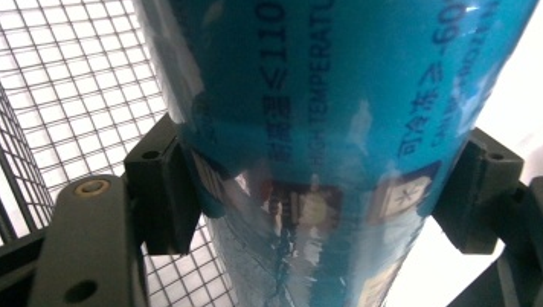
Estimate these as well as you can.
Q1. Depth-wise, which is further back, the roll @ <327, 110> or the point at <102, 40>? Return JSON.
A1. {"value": "point at <102, 40>"}

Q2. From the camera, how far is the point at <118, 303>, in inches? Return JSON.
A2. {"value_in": 1.9}

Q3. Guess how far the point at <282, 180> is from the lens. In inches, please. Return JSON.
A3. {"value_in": 2.4}

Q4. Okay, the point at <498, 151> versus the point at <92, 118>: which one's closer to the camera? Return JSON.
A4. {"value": "point at <498, 151>"}

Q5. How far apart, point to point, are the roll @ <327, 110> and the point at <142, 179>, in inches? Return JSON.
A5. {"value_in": 1.9}

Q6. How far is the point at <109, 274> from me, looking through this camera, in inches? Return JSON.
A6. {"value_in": 2.1}

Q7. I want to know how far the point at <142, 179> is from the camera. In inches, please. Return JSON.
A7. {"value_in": 3.1}

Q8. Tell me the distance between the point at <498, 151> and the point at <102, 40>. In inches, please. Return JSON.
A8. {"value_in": 9.9}

